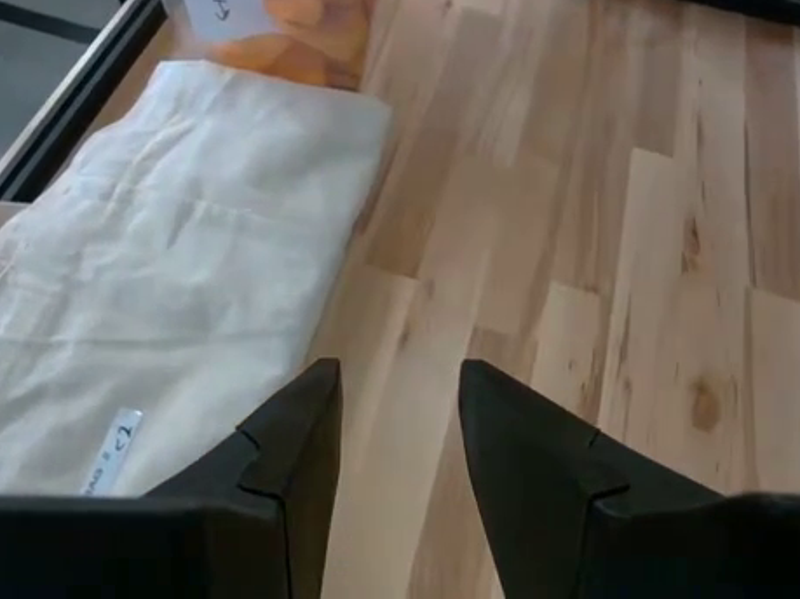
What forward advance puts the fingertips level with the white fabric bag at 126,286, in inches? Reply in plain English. Depth-wise, along the approach, the white fabric bag at 126,286 lies in front of the fingers by 8.2 in.
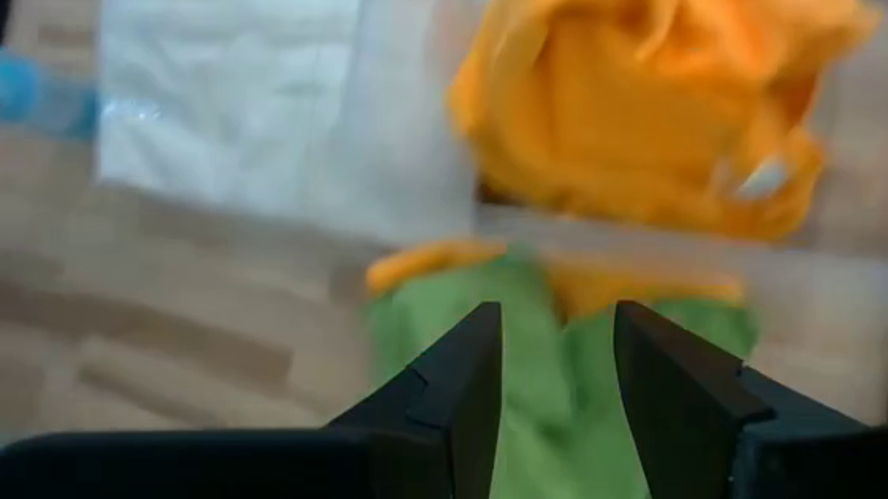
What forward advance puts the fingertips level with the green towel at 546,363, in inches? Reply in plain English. Depth-wise, along the approach, the green towel at 546,363 lies in front of the fingers by 5.5 in.
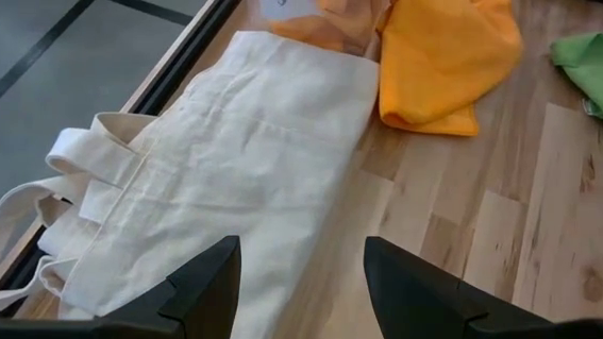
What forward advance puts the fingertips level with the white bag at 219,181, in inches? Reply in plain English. Depth-wise, along the approach, the white bag at 219,181 lies in front of the fingers by 8.0 in.
